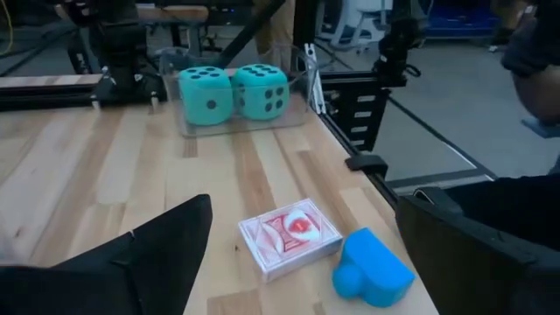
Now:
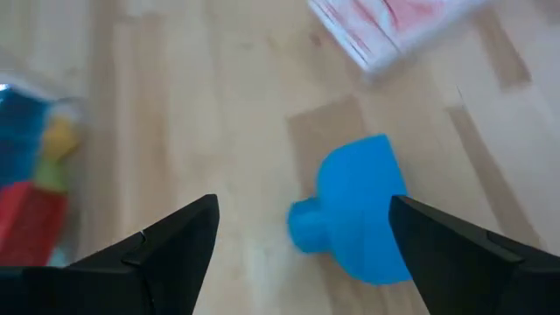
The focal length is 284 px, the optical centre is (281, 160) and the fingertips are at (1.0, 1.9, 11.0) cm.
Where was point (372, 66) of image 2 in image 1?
[268, 271]
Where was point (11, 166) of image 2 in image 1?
out of view
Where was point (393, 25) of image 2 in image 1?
[283, 250]
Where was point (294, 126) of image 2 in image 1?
[212, 306]
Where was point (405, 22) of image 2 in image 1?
[290, 250]
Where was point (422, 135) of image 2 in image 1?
out of view
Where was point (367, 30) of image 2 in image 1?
[269, 249]
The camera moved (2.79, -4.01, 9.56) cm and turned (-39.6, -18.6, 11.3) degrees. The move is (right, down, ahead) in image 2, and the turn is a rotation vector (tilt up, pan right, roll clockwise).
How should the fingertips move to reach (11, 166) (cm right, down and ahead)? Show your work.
In image 1: out of view, so can't triangulate
Estimated depth ≈ 19.1 cm
Right of the camera ≈ -18.4 cm
Down from the camera ≈ 0.4 cm
From the fingertips = (right, down, depth) - fingertips = (-18.4, 0.4, 19.1) - (1.0, 1.9, 11.0) = (-19.4, -1.5, 8.1) cm
If I closed now, would that point be between the fingertips? no
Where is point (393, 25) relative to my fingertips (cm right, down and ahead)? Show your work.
In image 1: (283, 250)
Lens distortion: small
Corrected for the turn = (283, 250) rotated by (39.6, 18.6, -11.3) degrees = (382, 31)
Parallax in x = 382 - 393 = -11 px
Pixels from centre = 382 - 281 = 101 px
Depth = (focal length * move right - pixels from centre * move ahead) / parallax = (284 * 2.79 - 101 * 9.56) / (-11) = (792.36 - 965.56) / (-11) = -173.2 / (-11) = 15.7 cm
Right of the camera = (x - centre x) * depth / focal length = (393 - 281) * 15.7 / 284 = 6.2 cm
Down from the camera = (y - centre y) * depth / focal length = (25 - 160) * 15.7 / 284 = -7.5 cm
From the fingertips = (right, down, depth) - fingertips = (6.2, -7.5, 15.7) - (1.0, 1.9, 11.0) = (5.2, -9.4, 4.7) cm
If I closed now, would that point be between the fingertips? no
